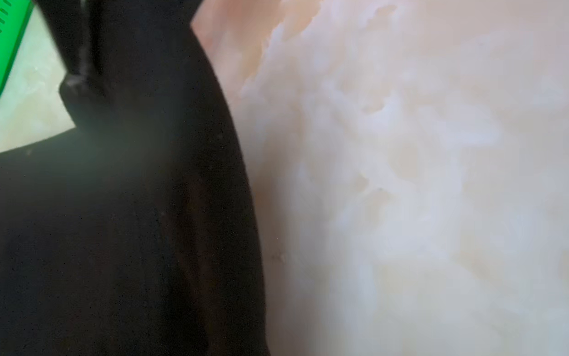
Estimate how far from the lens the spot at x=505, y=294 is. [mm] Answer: Roughly 82 millimeters.
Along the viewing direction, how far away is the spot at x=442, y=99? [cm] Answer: Maybe 9.6 centimeters.
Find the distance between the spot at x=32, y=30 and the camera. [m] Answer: Approximately 0.221 meters.
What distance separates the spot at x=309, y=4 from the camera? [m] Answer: I'd say 0.121 meters.
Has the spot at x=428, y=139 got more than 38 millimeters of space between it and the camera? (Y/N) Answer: Y
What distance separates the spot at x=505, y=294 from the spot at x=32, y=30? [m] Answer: approx 0.327 meters
